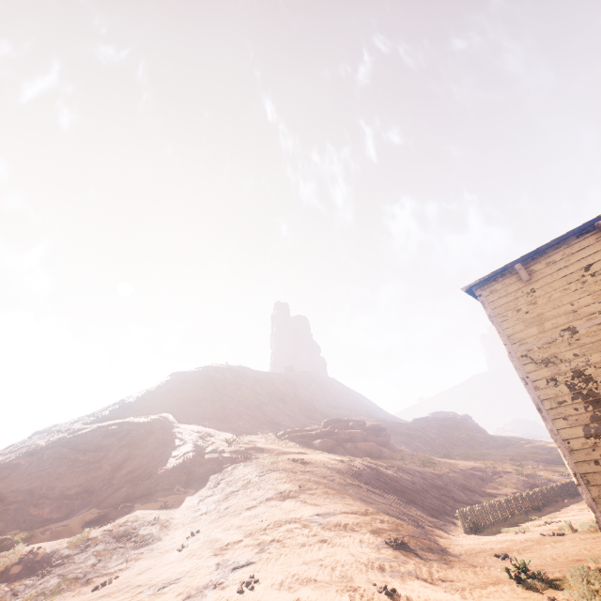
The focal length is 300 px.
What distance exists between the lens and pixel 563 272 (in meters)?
7.35

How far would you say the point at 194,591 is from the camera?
8.44 m

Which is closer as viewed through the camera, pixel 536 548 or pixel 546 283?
pixel 546 283

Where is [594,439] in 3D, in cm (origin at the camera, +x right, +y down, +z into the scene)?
(608, 288, 621)

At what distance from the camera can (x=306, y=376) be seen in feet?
255

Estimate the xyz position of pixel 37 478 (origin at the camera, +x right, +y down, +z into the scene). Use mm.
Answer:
(-19065, 12880, 21750)

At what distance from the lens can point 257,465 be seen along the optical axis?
19.7 m

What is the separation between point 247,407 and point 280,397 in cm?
1726

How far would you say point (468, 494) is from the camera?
907 inches

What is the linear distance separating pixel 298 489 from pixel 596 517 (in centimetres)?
1229

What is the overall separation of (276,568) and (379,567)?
9.70 feet

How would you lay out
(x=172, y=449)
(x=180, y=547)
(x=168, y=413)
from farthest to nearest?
1. (x=168, y=413)
2. (x=172, y=449)
3. (x=180, y=547)

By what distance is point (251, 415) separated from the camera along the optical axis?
38844 mm

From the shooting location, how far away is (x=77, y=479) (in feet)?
72.5

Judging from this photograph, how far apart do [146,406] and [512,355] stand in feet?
136

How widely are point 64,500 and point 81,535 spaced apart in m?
9.08

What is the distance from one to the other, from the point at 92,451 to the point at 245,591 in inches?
890

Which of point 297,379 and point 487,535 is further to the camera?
point 297,379

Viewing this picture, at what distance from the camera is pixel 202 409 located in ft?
122

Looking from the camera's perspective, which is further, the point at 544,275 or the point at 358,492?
the point at 358,492

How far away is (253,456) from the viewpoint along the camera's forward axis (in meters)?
21.5

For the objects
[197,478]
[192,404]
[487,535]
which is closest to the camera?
[487,535]

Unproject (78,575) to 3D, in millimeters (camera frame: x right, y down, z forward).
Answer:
(-8903, 11012, 12047)
